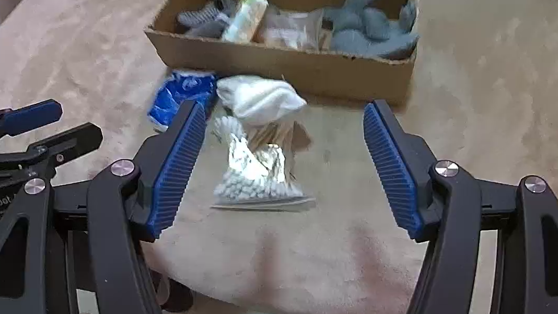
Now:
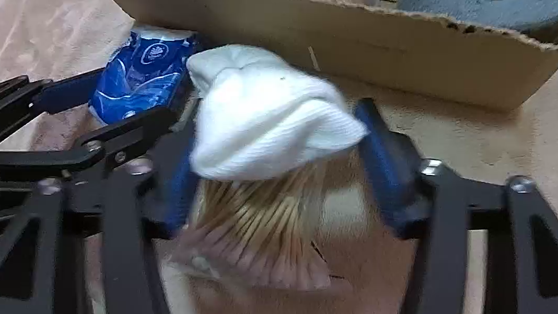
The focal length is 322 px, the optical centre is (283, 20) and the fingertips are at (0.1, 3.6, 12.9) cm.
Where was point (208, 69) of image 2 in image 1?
[230, 85]
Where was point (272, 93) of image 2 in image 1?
[263, 86]
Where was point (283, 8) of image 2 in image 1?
[268, 54]
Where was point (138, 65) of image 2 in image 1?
[181, 90]
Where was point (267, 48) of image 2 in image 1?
[258, 75]
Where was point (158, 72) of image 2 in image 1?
[195, 93]
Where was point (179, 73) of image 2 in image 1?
[209, 92]
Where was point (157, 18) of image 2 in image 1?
[190, 63]
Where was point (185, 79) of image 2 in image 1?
[213, 95]
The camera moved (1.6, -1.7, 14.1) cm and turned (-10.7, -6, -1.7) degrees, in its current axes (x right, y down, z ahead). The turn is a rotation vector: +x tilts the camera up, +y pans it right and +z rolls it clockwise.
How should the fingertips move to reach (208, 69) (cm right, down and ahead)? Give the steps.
In image 1: (230, 85)
Lens distortion: small
With the camera's turn undone = (230, 85) rotated by (10.7, 6, 1.7) degrees = (264, 23)
Disparity in x = 264 - 208 = 56 px
Pixels from centre = 264 - 283 = -19 px
Depth = (focal length × move right - pixels from centre × move ahead) / disparity = (322 × 1.6 - (-19) × 14.1) / 56 = (515.2 - (-267.9)) / 56 = 783.1 / 56 = 14.0 cm
Right of the camera ≈ -3.4 cm
Down from the camera ≈ 2.2 cm
From the fingertips = (right, down, depth) - fingertips = (-3.4, 2.2, 14.0) - (0.1, 3.6, 12.9) = (-3.5, -1.4, 1.1) cm
Between the fingers? maybe
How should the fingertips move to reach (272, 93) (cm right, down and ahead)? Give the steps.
In image 1: (263, 86)
Lens distortion: small
With the camera's turn undone = (263, 86) rotated by (10.7, 6, 1.7) degrees = (296, 25)
Disparity in y = 25 - 93 = -68 px
Pixels from centre = 25 - 20 = 5 px
Depth = (focal length × move down - pixels from centre × move ahead) / disparity = (322 × (-1.7) - 5 × 14.1) / (-68) = (-547.4 - 70.5) / (-68) = -617.9 / (-68) = 9.1 cm
Right of the camera = (x - centre x) × depth / focal length = (272 - 283) × 9.1 / 322 = -0.3 cm
Down from the camera = (y - centre y) × depth / focal length = (93 - 20) × 9.1 / 322 = 2.1 cm
From the fingertips = (right, down, depth) - fingertips = (-0.3, 2.1, 9.1) - (0.1, 3.6, 12.9) = (-0.4, -1.5, -3.8) cm
Between the fingers? no
